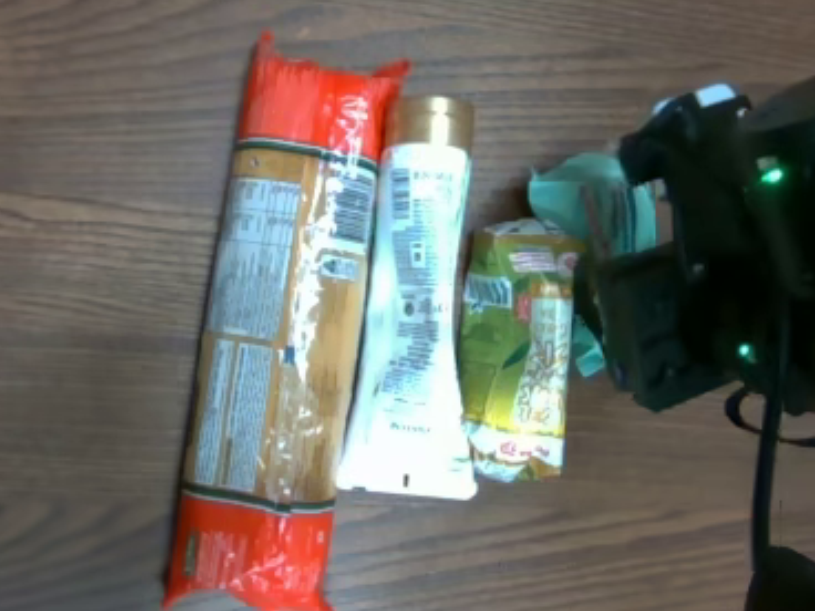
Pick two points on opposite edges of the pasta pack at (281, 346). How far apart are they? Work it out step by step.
Real size ≈ 27.5 cm
Endpoints: (245, 601), (322, 68)
Size in pixels = √((322 - 245)² + (601 - 68)²) = 539 px
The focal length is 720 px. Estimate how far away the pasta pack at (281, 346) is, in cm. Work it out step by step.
Distance = focal length × real size / size in pixels = 720 × 27.5 / 539 = 36.7 cm
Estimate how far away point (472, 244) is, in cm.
42.0
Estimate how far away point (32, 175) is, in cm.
37.7
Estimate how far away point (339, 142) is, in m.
0.370
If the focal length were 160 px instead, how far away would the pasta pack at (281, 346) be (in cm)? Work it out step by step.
Distance = focal length × real size / size in pixels = 160 × 27.5 / 539 = 8.2 cm
